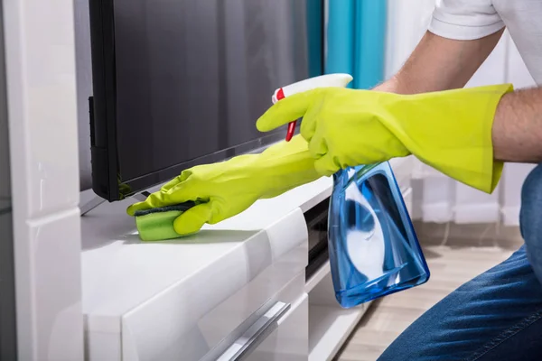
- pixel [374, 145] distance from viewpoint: 126.2 cm.
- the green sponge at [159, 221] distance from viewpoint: 145.9 cm.
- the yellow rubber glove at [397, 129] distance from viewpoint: 124.0 cm.
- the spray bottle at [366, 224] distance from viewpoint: 150.4 cm.
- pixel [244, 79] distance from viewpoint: 194.0 cm.
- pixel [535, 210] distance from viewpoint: 116.1 cm.
